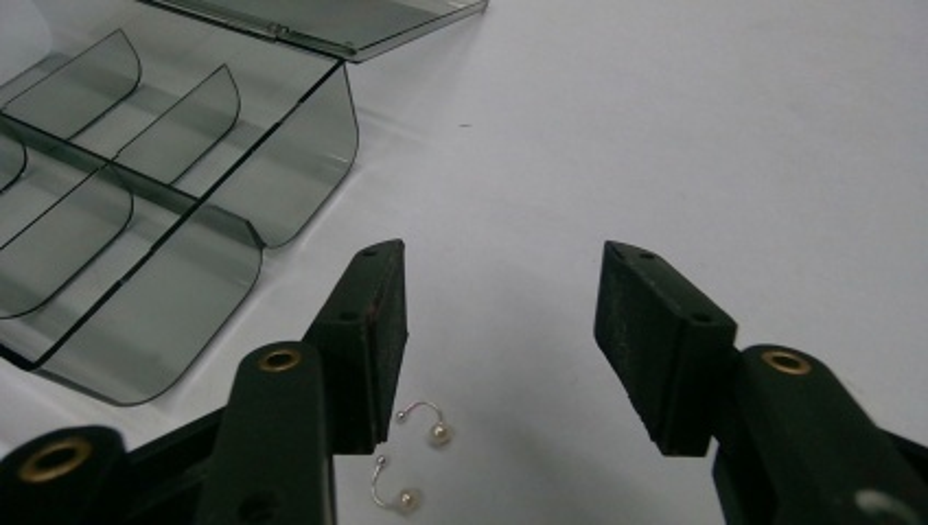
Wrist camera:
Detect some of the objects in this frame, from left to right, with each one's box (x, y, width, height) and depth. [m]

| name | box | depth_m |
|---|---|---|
| pearl earring | [370, 455, 52, 59] | 0.129 |
| pearl earring | [396, 400, 57, 48] | 0.138 |

